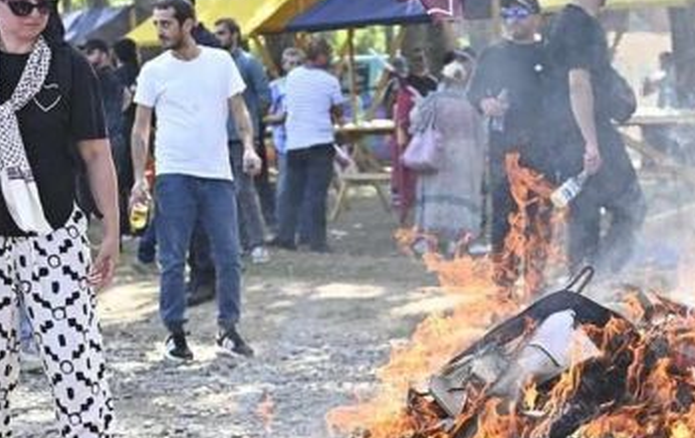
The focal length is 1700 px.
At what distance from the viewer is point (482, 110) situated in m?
10.8

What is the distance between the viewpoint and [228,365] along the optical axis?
997 cm

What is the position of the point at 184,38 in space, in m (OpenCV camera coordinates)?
(-0.93, -1.02, 9.72)

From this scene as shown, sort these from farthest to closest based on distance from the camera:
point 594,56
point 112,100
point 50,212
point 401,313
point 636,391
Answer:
point 112,100, point 401,313, point 594,56, point 50,212, point 636,391

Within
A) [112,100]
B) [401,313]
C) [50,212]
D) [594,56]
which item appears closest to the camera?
[50,212]

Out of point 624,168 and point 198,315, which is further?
point 198,315

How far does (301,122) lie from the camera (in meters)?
16.2

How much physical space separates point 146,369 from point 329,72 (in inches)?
287

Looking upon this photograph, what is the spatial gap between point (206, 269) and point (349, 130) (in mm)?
5606

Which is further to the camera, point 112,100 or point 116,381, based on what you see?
point 112,100

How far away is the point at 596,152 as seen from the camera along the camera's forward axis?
9.50 meters

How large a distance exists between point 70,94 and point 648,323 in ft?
7.55

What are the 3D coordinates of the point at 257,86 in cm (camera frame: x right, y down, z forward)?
(-83, -123, 1593)

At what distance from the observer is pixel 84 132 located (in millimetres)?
6215

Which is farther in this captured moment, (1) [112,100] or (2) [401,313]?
(1) [112,100]

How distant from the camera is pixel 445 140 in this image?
50.7 feet

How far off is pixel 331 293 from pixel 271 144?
320 inches

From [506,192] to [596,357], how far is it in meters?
5.39

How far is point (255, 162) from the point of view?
1114 centimetres

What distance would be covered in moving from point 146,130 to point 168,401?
5.74ft

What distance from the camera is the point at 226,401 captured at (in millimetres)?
8876

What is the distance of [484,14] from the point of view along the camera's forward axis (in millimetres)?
17817

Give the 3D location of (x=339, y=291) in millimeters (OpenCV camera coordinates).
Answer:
(-62, 570, 13344)
